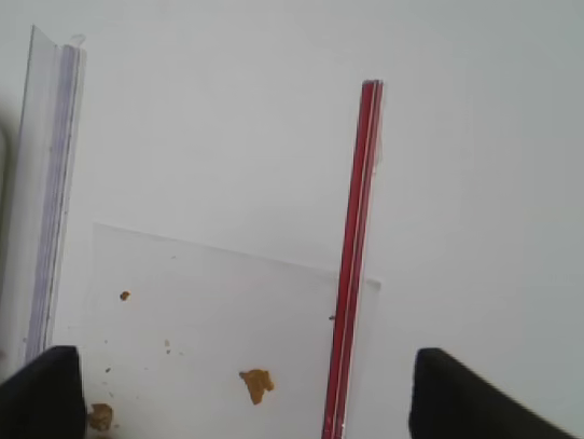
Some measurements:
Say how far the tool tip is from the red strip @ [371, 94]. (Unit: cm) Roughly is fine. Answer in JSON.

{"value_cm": 20}

